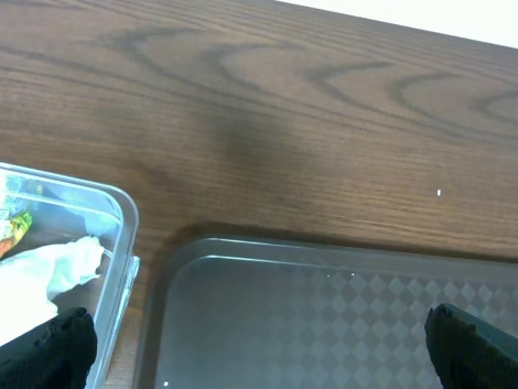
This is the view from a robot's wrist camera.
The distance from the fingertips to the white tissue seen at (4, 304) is 21.2 cm.
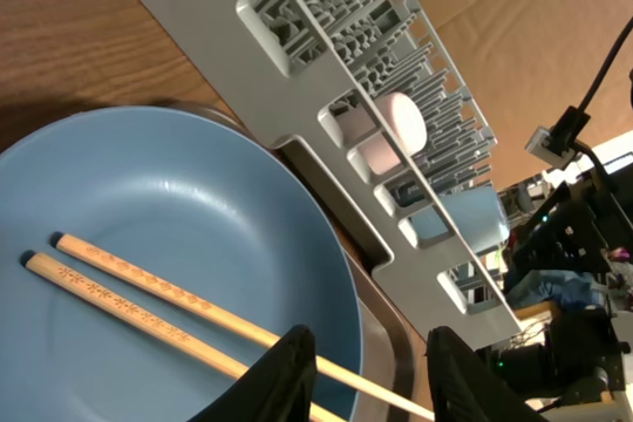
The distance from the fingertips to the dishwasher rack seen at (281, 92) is 24.8 cm.
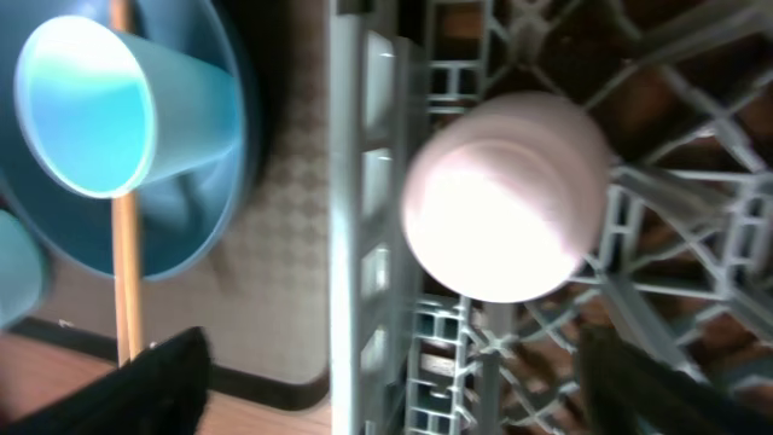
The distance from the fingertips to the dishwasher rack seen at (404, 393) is 16.0 cm.
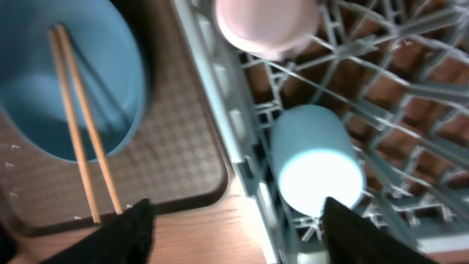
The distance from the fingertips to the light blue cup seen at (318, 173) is 9.1 cm.
